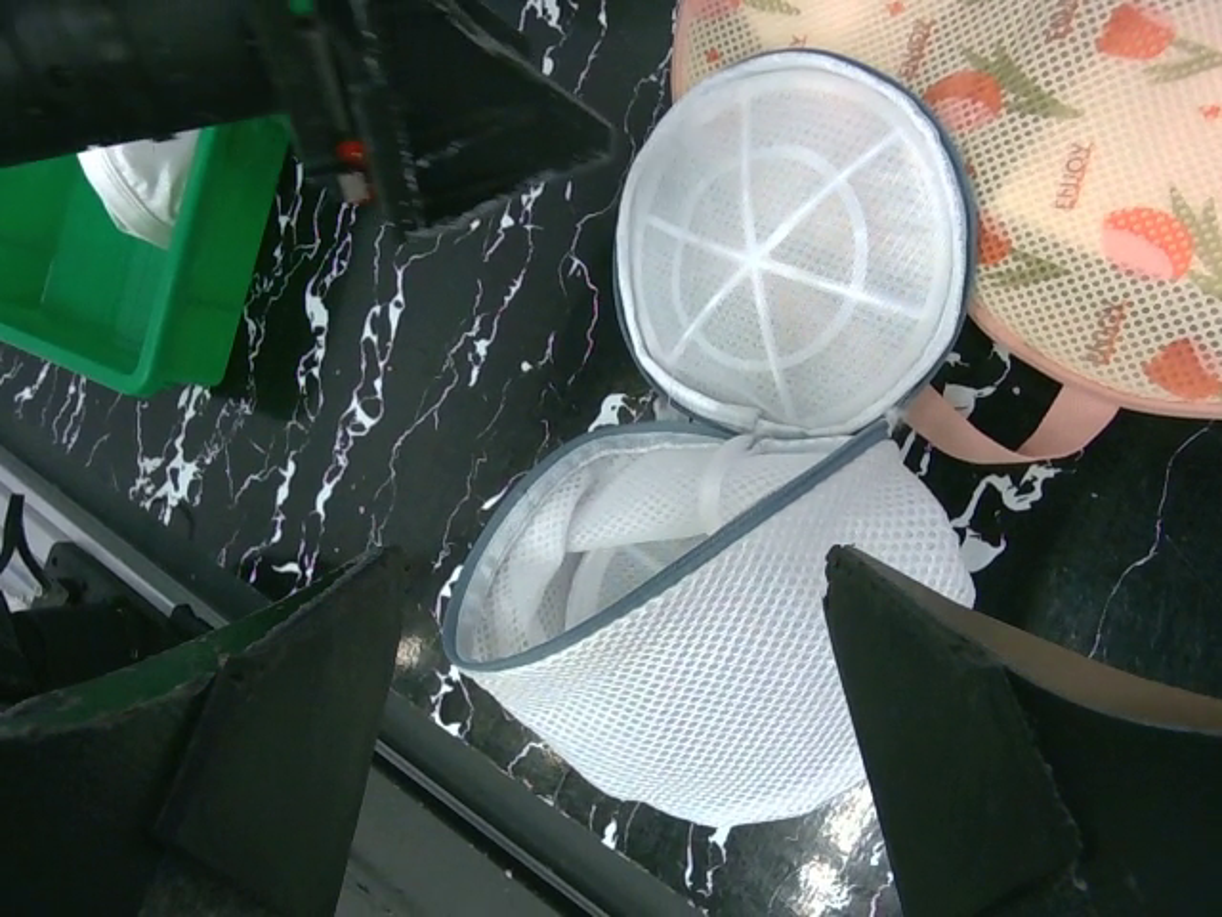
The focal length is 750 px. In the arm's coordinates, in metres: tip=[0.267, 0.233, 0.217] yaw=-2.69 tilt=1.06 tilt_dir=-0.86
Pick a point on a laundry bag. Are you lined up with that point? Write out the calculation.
Laundry bag: at (634, 612)
Spot straight below the gripper: (741, 563)
Offset right in the picture ≈ -0.033 m
Offset up in the picture ≈ -0.015 m
Picture right, in the arm's axes = (cos(yaw), sin(yaw)) = (cos(-2.69), sin(-2.69)) = (-0.900, -0.436)
Picture up, in the arm's axes = (-sin(yaw), cos(yaw)) = (0.436, -0.900)
Move = offset right × picture right + offset up × picture up = -0.033 × (-0.900, -0.436) + (-0.015) × (0.436, -0.900) = (0.023, 0.028) m
Goal = tip + move = (0.267, 0.233) + (0.023, 0.028) = (0.290, 0.261) m
Length of the move = √(0.023² + 0.028²) = 0.036 m
Lined up (within 0.02 m)? 0.036 ≥ 0.02, so no
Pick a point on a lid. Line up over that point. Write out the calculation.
Lid: at (795, 249)
Spot straight below the gripper: (741, 563)
Offset right in the picture ≈ 0.011 m
Offset up in the picture ≈ 0.124 m
Picture right, in the arm's axes = (cos(yaw), sin(yaw)) = (cos(-2.69), sin(-2.69)) = (-0.900, -0.436)
Picture up, in the arm's axes = (-sin(yaw), cos(yaw)) = (0.436, -0.900)
Move = offset right × picture right + offset up × picture up = 0.011 × (-0.900, -0.436) + 0.124 × (0.436, -0.900) = (0.044, -0.116) m
Goal = tip + move = (0.267, 0.233) + (0.044, -0.116) = (0.311, 0.117) m
Length of the move = √(0.044² + (-0.116)²) = 0.124 m
Lined up to begin with (within 0.02 m)? 0.124 ≥ 0.02, so no
